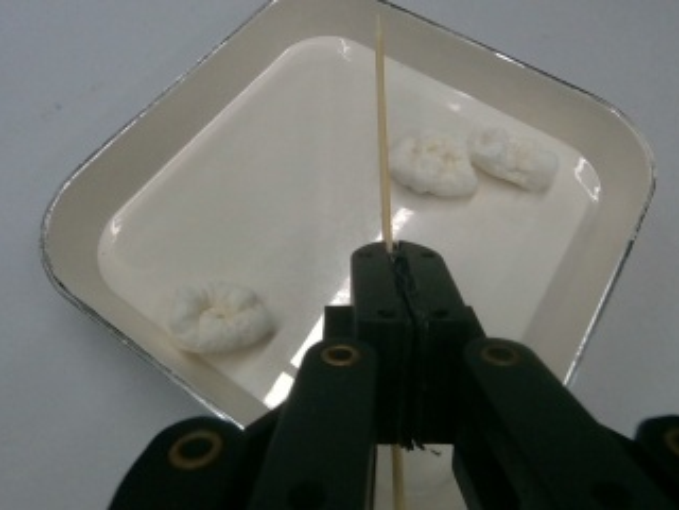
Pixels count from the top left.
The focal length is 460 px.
[request] I need to know which of pixel x=518, y=383 and the tray near x=88, y=179 is farther from the camera.
A: pixel x=518, y=383
B: the tray near x=88, y=179
[reply] B
[request] What is the depth value of pixel x=446, y=86?
A: 17.9 cm
B: 12.4 cm
[reply] A
[request] Along the optical axis, what's the offset from pixel x=96, y=300 to pixel x=597, y=160?
A: 6.9 cm
B: 3.3 cm
[reply] B
